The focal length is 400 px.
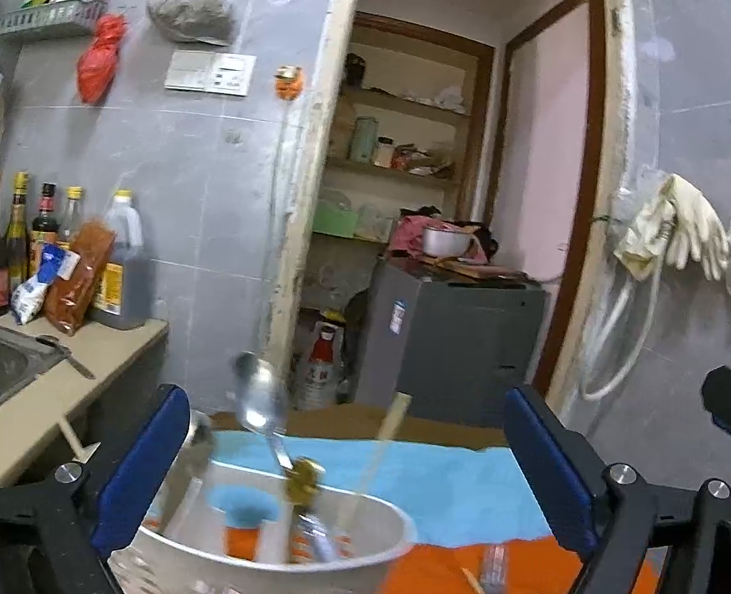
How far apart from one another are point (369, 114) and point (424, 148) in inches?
13.92

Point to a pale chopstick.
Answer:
(379, 457)

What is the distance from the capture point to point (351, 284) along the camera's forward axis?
206.7 centimetres

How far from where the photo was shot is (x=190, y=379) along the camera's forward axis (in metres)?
0.771

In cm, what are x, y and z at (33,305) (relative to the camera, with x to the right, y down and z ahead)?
(-59.7, 2.5, 53.8)

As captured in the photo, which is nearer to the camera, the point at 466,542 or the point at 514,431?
the point at 514,431

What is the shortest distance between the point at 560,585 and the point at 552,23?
1872mm

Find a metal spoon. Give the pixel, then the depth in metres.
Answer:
[262, 405], 0.241 metres

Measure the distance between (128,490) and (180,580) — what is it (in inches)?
5.41

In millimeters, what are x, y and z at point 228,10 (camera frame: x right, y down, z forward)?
(-246, -526, 563)

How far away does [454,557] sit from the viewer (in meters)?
0.312

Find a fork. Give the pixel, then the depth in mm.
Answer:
[496, 567], 296 mm

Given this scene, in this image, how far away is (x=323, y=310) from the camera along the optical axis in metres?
2.050

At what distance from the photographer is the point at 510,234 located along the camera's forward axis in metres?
1.674

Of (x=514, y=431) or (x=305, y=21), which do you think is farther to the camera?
(x=305, y=21)

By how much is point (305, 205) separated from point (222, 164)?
179 mm

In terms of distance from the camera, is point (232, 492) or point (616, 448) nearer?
point (232, 492)

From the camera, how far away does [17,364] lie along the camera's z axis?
0.423 meters

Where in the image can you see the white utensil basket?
[269,587]

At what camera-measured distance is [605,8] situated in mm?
751

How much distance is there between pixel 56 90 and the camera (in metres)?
0.588
